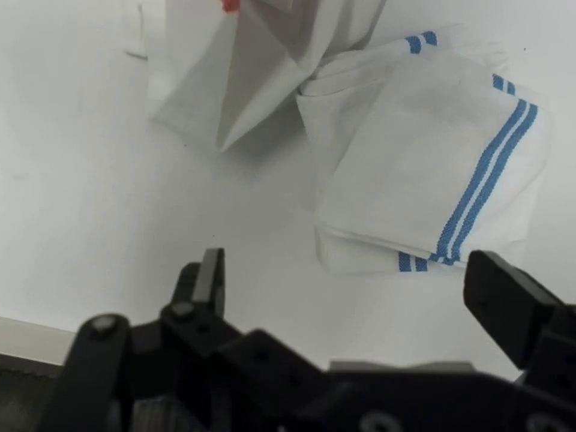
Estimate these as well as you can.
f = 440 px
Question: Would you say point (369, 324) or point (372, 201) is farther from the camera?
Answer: point (369, 324)

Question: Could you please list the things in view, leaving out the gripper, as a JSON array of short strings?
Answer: ["folded white cloth with blue stripes", "white cloth with a small red-orange patch"]

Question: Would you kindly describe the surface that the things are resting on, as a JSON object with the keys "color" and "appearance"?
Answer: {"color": "white", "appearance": "smooth and flat"}

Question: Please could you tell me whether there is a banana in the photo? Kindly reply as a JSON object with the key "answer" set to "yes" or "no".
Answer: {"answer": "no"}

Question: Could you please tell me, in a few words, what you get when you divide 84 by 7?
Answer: It is twelve.

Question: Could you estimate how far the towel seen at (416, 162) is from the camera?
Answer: ~353 mm

